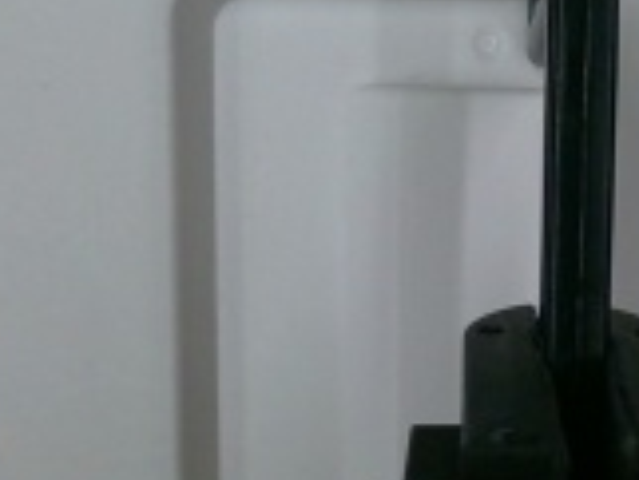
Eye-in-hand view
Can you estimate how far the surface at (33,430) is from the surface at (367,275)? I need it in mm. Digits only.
119
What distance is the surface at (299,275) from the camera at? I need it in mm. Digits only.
281
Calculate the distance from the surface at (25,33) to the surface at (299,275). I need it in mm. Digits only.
111
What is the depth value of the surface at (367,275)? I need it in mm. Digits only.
279
